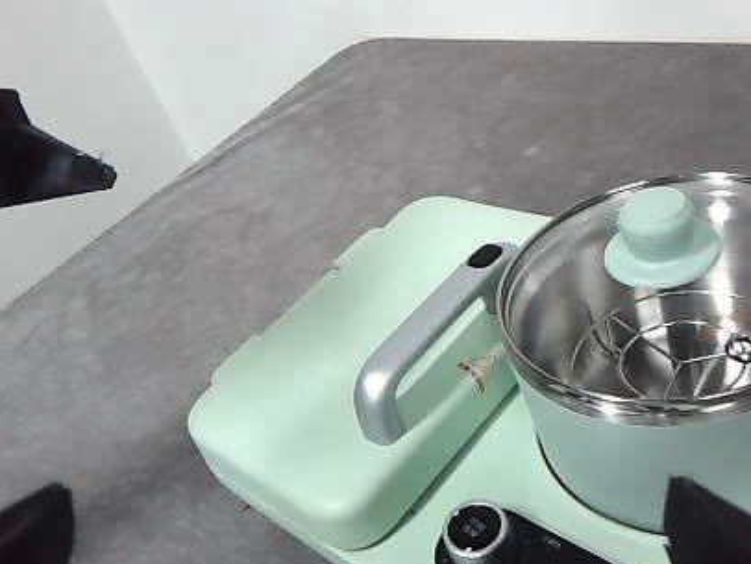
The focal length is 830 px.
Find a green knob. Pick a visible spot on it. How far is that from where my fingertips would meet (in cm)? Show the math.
Where the fingertips would meet: at (374, 508), depth ≈ 12.3 cm
Green knob: at (663, 246), depth ≈ 35.6 cm
Ahead = object depth − fingertip depth = 35.6 − 12.3 = 23.3 cm
Right of the fingertips ≈ 12.5 cm
Down from the fingertips ≈ -5.6 cm
Straight-line distance = √(ahead² + right² + down²) = √(23.3² + 12.5² + (-5.6)²) = 27.0 cm
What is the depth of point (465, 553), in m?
0.396
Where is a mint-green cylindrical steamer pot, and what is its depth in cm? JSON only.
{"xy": [679, 318], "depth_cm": 38.1}
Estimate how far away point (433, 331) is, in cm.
44.9
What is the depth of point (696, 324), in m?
0.378
